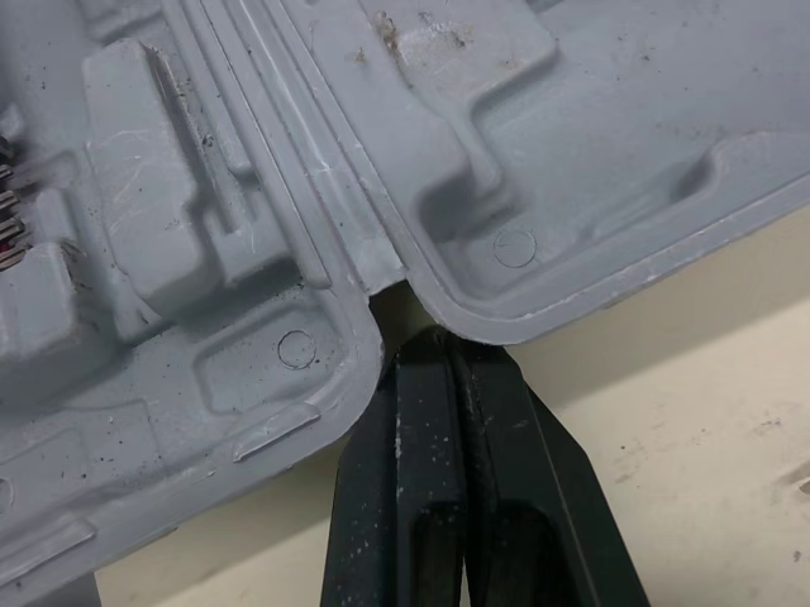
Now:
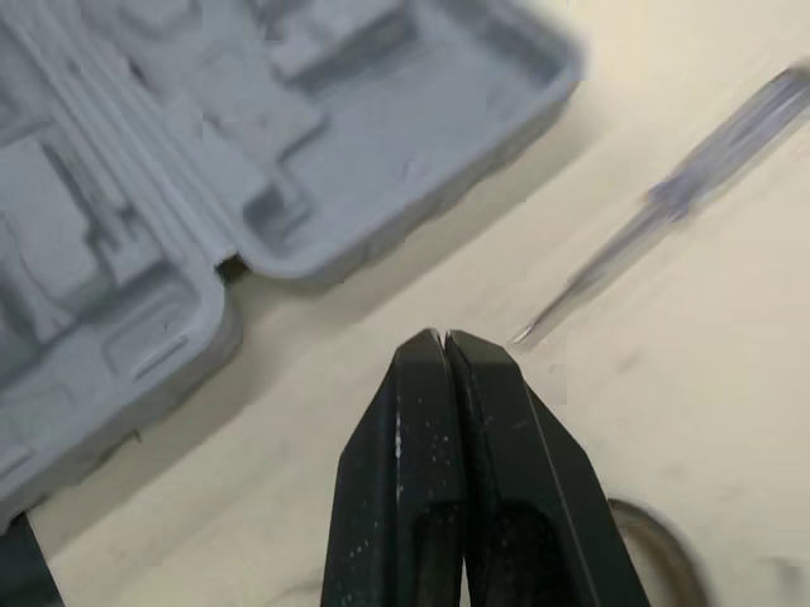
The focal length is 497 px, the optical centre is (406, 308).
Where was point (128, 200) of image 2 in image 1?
[251, 159]
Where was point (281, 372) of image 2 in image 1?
hidden
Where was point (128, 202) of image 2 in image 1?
[250, 164]
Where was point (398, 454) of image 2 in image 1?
on the gripper
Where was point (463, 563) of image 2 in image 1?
on the gripper
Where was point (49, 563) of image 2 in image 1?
out of view
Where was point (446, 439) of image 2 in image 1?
on the gripper
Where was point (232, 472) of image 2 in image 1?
hidden
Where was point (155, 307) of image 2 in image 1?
[270, 316]
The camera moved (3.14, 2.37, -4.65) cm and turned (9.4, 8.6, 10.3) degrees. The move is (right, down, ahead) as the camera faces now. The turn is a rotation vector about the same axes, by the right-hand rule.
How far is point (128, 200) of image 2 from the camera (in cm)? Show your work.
Same point in image 1: (251, 159)
Lens distortion: small
Corrected for the turn = (251, 159) rotated by (-9.4, -8.6, -10.3) degrees = (153, 275)
Parallax in y = 275 − 200 = 75 px
Pixels from centre = 275 − 308 = -33 px
Depth = (focal length × move down − pixels from centre × move ahead) / parallax = (497 × 2.37 − (-33) × (-4.65)) / 75 = (1177.89 − 153.45) / 75 = 1024.44 / 75 = 13.7 cm
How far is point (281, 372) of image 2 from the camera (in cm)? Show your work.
Same point in image 1: hidden, so can't triangulate
Depth ≈ 13.0 cm
